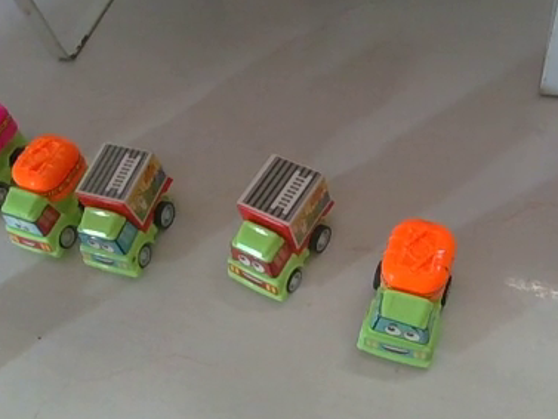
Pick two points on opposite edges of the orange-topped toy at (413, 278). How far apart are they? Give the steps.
Real span ≈ 5.4 cm
Edge pixels: (392, 360), (428, 223)
Apparent span = √((428 - 392)² + (360 - 223)²) = 142 px
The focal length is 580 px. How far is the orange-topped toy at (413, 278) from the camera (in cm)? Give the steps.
Distance = focal length × real span / apparent span = 580 × 5.4 / 142 = 22.1 cm
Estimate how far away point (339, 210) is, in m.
0.271
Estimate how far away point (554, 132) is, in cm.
27.5
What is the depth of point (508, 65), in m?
0.299
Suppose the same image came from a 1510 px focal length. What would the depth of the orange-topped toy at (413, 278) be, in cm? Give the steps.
Distance = focal length × real span / apparent span = 1510 × 5.4 / 142 = 57.4 cm
